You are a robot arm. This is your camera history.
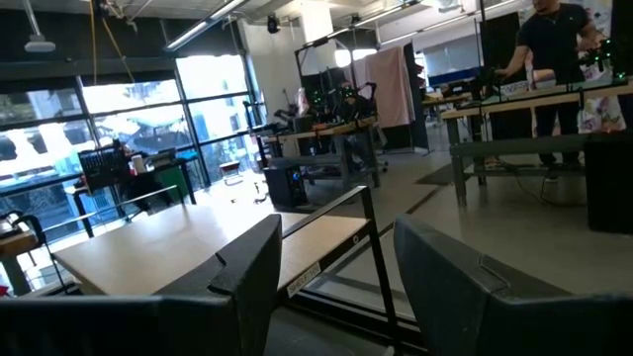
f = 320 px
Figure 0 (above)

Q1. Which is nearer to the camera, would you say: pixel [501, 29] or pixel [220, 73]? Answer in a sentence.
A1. Pixel [501, 29] is closest.

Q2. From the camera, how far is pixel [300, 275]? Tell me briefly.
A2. Looks like 26 centimetres.

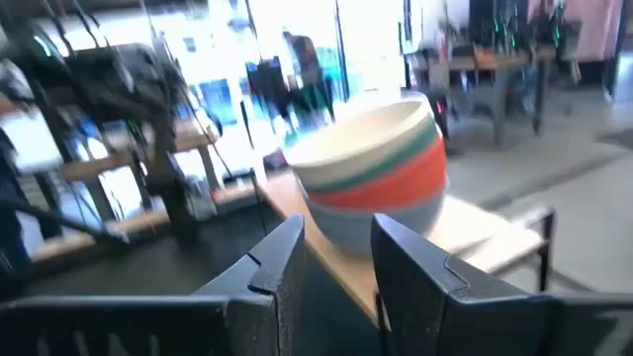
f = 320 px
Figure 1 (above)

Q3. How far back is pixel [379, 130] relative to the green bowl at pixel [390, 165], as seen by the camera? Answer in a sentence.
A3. I'd say 10 centimetres.

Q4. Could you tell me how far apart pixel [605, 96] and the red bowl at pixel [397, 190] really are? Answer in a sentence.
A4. I get 429 centimetres.

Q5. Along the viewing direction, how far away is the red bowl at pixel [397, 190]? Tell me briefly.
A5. 27 centimetres, roughly.

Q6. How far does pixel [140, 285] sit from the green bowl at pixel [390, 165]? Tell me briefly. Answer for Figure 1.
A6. Around 51 centimetres.

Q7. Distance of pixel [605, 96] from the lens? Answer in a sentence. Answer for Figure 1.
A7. The depth is 329 centimetres.

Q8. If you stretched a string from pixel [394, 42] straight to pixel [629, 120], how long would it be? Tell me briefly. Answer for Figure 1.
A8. Approximately 226 centimetres.

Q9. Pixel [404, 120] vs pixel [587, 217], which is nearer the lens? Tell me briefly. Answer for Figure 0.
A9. Looks like pixel [587, 217].

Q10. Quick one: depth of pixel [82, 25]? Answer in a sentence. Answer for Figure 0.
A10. The camera is 369 centimetres from pixel [82, 25].

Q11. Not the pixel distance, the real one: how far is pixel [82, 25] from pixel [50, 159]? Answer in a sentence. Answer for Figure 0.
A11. My estimate is 160 centimetres.

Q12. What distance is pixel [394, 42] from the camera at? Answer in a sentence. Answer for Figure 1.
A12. It's about 326 centimetres away.

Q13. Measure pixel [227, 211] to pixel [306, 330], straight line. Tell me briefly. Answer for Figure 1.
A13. 42 centimetres

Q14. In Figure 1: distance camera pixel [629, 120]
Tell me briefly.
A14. 289 centimetres, roughly.

